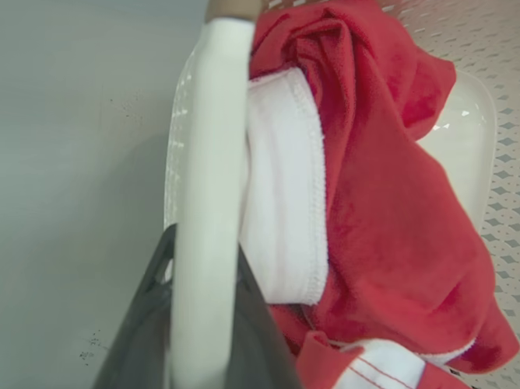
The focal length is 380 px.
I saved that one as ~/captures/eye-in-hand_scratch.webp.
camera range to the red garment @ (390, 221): 139 mm
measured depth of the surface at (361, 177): 142 mm
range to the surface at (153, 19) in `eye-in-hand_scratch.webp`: 335 mm
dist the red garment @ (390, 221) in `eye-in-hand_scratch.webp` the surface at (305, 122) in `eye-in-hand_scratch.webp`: 45 mm
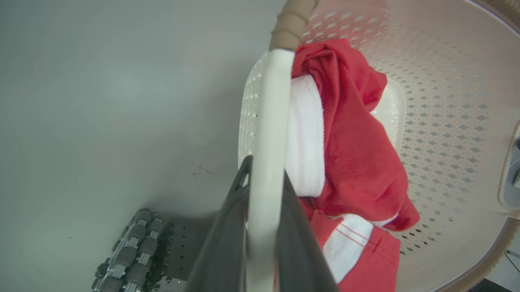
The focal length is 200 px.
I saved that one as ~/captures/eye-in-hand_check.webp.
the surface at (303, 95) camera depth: 131 mm
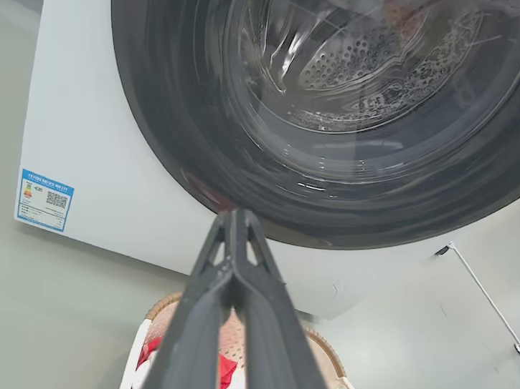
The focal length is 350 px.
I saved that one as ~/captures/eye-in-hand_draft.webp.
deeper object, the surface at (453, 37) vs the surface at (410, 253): the surface at (410, 253)
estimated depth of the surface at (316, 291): 635 mm
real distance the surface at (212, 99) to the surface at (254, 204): 140 mm
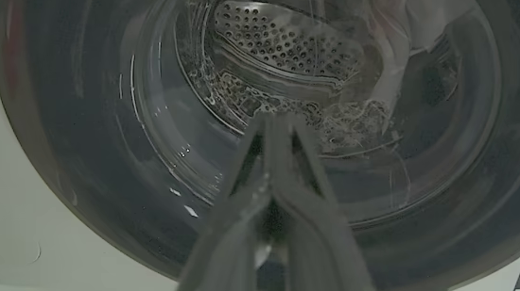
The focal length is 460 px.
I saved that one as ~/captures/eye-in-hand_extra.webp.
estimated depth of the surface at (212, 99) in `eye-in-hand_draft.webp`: 372 mm
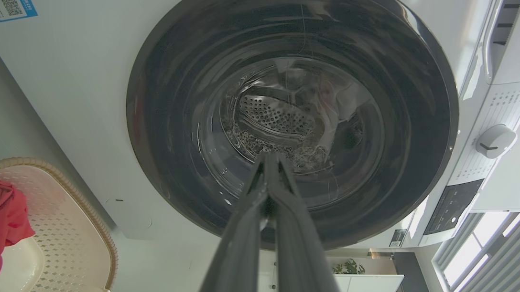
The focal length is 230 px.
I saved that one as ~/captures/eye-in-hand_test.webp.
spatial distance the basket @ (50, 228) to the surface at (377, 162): 566 mm
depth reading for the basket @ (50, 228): 397 mm
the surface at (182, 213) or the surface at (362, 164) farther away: the surface at (182, 213)
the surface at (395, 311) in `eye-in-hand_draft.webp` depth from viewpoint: 952 mm
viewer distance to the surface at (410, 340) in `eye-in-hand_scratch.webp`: 140 mm
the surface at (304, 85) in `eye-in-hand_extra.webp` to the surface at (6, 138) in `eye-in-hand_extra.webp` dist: 289 mm
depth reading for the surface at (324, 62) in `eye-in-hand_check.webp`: 137 mm
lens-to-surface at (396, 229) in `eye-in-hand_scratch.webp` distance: 139 mm
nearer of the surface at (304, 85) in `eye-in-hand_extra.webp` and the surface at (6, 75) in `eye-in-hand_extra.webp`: the surface at (6, 75) in `eye-in-hand_extra.webp`
